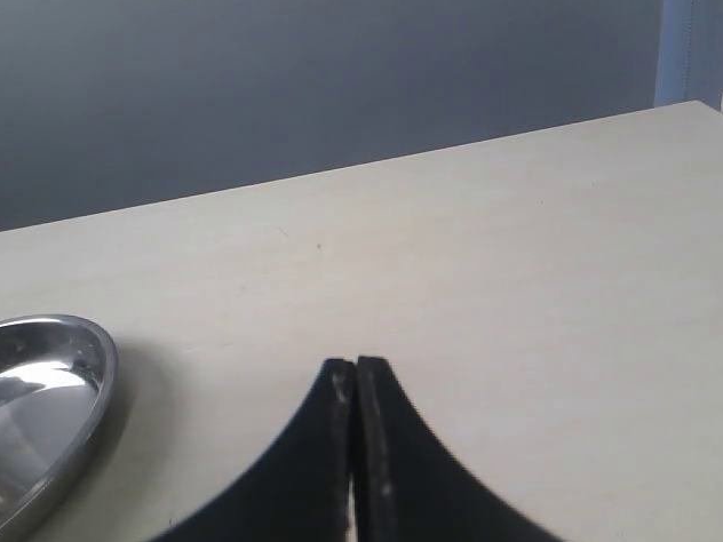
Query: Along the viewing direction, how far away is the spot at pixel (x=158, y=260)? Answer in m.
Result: 0.541 m
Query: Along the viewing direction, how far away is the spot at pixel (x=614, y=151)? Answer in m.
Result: 0.540 m
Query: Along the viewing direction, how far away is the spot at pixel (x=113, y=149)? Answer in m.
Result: 0.890 m
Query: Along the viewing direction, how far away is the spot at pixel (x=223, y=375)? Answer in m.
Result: 0.391 m
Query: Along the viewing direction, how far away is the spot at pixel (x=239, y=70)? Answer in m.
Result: 0.815 m
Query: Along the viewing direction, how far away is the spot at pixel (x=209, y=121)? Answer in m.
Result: 0.872 m
